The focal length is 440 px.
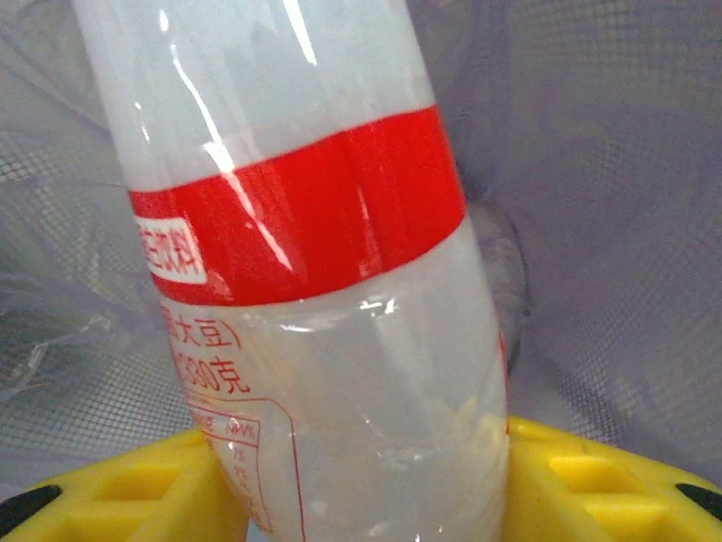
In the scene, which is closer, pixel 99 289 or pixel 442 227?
pixel 442 227

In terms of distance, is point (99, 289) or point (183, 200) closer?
point (183, 200)

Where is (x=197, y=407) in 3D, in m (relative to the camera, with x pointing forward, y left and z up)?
(0.070, 0.026, -0.022)

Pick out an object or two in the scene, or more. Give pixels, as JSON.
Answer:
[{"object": "red label band", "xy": [305, 215]}]

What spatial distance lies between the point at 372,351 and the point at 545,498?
31mm

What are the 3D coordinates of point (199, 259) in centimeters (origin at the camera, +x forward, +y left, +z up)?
(6.3, 2.3, 0.2)

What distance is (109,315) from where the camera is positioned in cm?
20.7

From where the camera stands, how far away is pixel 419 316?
0.07 meters

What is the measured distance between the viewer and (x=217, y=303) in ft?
0.21

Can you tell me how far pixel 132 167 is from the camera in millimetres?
62

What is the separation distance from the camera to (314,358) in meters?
0.06

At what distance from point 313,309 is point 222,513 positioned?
39 millimetres

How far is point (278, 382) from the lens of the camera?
6.4 cm

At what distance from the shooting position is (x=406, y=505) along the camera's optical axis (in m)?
0.07

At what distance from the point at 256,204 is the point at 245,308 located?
0.049 feet

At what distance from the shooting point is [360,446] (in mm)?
66
